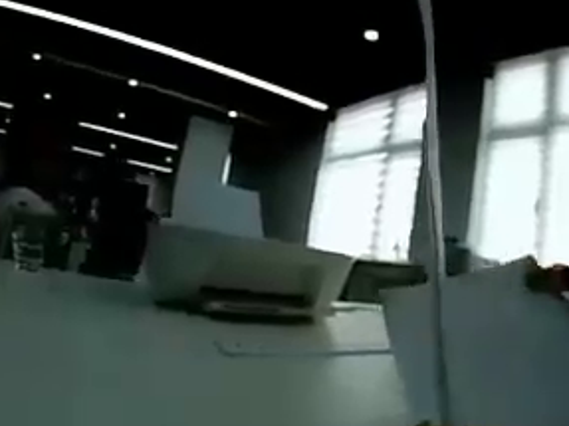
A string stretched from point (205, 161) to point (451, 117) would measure 11.7 feet.
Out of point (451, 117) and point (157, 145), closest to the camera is point (451, 117).
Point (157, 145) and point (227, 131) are 4.4 feet apart.
